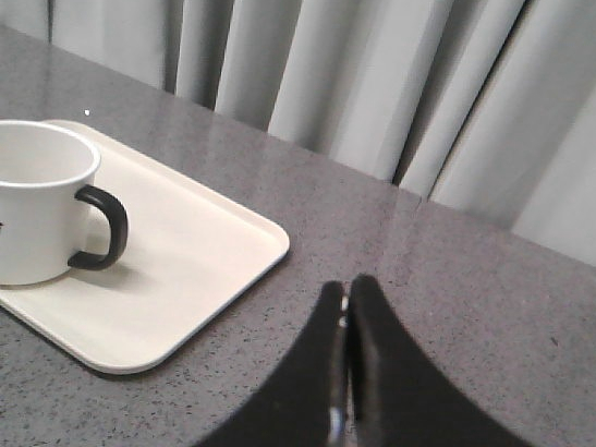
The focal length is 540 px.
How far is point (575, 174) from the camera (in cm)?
67.5
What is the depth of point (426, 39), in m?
0.629
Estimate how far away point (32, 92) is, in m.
0.647
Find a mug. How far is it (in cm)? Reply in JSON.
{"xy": [38, 203], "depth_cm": 34.7}
